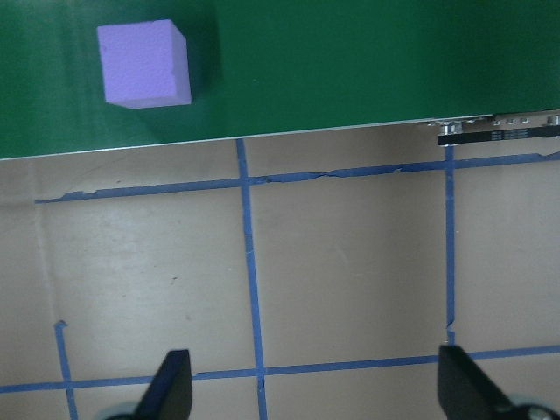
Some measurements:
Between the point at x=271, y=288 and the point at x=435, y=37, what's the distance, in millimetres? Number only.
326
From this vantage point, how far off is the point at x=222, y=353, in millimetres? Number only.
510
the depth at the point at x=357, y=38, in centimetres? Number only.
38.8
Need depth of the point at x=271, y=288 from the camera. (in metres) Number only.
0.497
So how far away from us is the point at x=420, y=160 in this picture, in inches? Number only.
18.6
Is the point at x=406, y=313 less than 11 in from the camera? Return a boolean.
False
